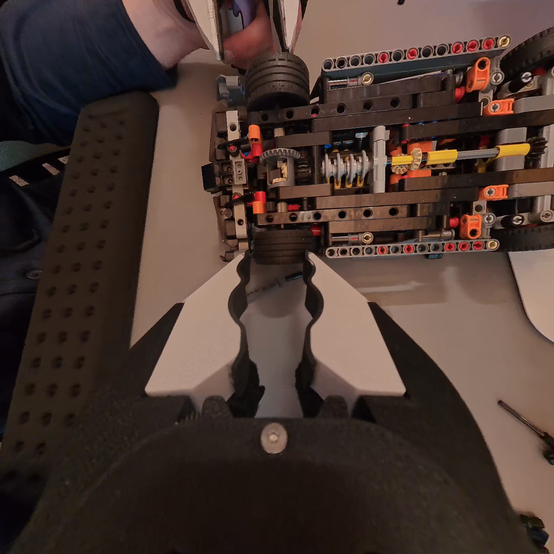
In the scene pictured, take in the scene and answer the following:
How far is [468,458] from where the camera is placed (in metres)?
0.050

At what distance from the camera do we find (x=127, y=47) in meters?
0.248

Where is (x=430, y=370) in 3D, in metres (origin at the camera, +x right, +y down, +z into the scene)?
(0.045, 0.027, 0.068)

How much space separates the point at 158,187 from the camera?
0.851 ft

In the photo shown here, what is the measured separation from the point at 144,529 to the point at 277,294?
17.2 cm

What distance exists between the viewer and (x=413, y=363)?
70 mm

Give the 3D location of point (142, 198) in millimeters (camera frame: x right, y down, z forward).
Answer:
(-145, -84, 251)

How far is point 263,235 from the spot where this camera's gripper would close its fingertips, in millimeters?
16

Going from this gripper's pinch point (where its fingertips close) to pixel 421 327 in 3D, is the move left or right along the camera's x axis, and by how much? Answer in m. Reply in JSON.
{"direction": "right", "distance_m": 0.112}

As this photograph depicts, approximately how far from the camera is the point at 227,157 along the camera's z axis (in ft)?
0.528

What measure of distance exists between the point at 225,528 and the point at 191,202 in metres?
0.255

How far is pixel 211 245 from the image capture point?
0.754 feet

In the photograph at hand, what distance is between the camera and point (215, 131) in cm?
16.3

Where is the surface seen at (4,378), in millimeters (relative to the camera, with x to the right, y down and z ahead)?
(-276, 103, 236)

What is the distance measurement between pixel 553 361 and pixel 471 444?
7.28 inches

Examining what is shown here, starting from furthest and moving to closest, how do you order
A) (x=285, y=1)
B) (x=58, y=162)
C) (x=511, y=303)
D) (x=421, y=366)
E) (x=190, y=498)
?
(x=58, y=162) → (x=511, y=303) → (x=285, y=1) → (x=421, y=366) → (x=190, y=498)

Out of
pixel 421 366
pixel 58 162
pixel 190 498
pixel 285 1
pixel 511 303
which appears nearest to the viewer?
pixel 190 498

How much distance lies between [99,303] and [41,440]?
11.3cm

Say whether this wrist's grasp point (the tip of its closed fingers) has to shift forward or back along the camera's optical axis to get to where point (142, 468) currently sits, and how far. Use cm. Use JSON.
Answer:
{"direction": "back", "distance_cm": 10.8}

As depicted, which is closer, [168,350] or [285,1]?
[168,350]

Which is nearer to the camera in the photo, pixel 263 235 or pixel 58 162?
pixel 263 235

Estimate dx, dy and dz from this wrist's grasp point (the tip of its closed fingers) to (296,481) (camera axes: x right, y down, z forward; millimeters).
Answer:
(3, 53, -109)

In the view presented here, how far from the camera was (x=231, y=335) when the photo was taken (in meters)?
0.078

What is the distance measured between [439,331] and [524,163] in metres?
0.117

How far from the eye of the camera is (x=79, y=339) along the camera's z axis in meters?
0.203

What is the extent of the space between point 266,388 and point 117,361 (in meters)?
0.134

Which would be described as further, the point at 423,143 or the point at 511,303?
the point at 511,303
